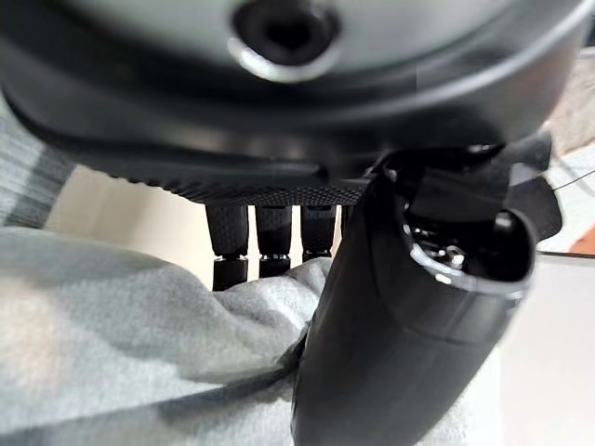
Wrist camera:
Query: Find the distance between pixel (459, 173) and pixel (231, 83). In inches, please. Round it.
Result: Approximately 2 inches
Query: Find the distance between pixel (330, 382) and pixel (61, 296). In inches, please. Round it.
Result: Approximately 3 inches
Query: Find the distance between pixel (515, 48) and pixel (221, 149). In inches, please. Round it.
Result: Approximately 2 inches
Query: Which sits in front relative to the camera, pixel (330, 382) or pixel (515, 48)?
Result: Pixel (515, 48)
